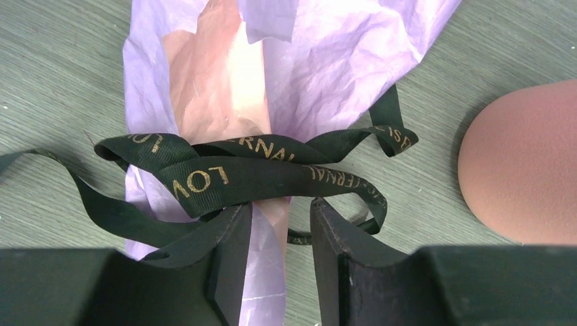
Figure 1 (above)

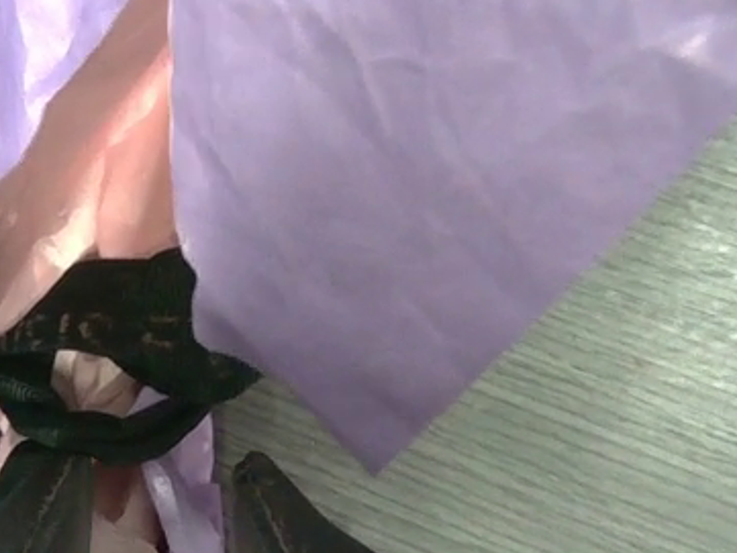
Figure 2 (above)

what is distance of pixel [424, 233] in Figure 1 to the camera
Roughly 24.6 centimeters.
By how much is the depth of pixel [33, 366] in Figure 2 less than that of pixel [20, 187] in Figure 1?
9.2 centimeters.
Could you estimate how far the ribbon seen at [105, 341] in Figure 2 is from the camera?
Roughly 12.8 centimeters.
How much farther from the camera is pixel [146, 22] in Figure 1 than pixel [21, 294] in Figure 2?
4.7 centimeters.
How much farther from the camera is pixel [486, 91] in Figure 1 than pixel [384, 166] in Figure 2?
13.0 centimeters.
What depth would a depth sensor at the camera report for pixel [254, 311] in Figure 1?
Roughly 16.6 centimeters.
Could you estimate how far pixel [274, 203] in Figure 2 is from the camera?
Roughly 11.4 centimeters.
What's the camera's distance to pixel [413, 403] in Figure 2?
Roughly 12.7 centimeters.
